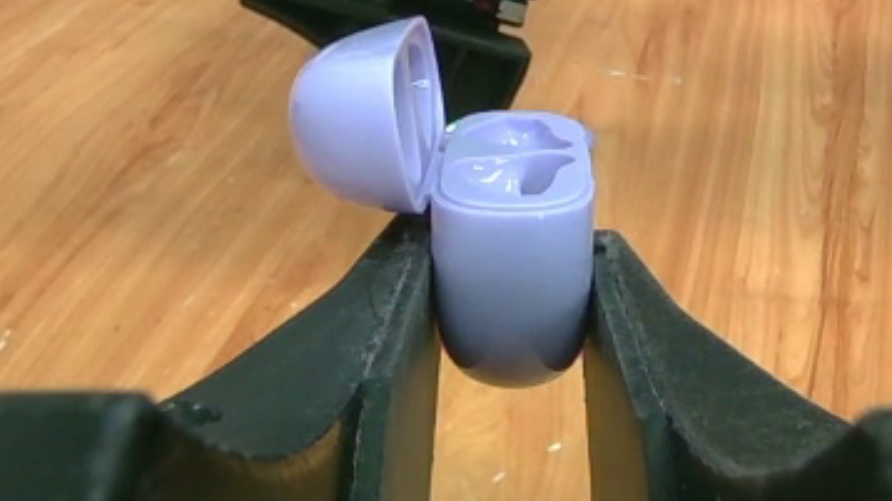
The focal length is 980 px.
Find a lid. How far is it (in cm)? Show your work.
Pixel: (367, 115)
Edge pixels: (354, 35), (381, 207)
Size in pixels = sqrt((381 - 354)**2 + (207 - 35)**2) = 174 px
True size ~ 2.2 cm
Depth = focal length * true size / size in pixels = 980 * 2.2 / 174 = 12.4 cm
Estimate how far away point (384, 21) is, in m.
0.325
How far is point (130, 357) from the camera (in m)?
0.348
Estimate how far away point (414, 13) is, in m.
0.332
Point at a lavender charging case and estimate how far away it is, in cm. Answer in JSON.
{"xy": [499, 178], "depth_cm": 12.0}
